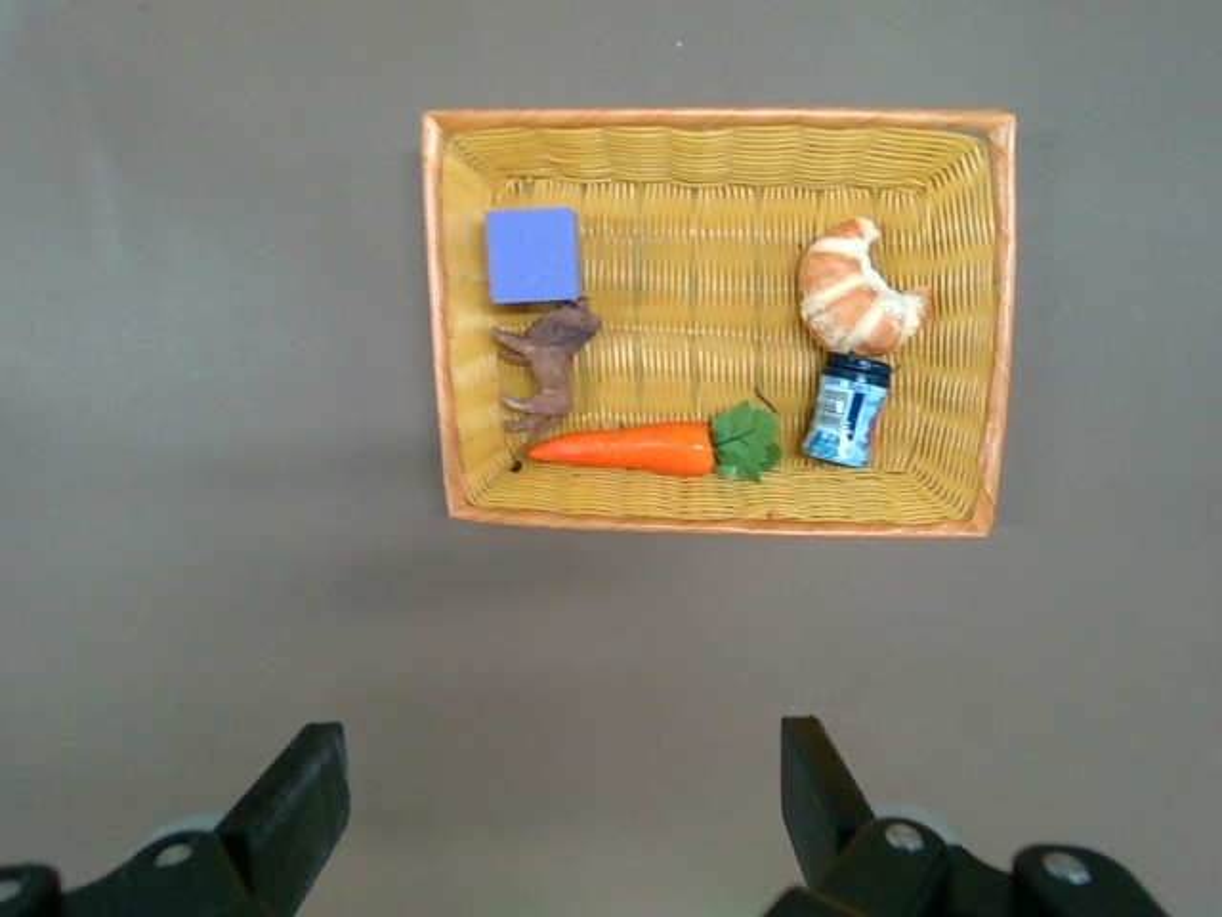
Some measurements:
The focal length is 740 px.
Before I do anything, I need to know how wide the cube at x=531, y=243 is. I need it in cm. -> 6.2 cm
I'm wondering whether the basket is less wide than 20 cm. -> no
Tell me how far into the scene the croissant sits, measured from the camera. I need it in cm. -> 51.3 cm
